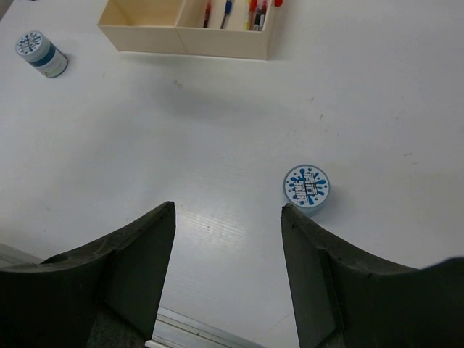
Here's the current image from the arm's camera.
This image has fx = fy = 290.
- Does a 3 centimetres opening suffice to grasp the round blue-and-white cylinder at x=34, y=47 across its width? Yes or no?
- No
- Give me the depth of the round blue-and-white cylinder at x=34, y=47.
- 564 millimetres
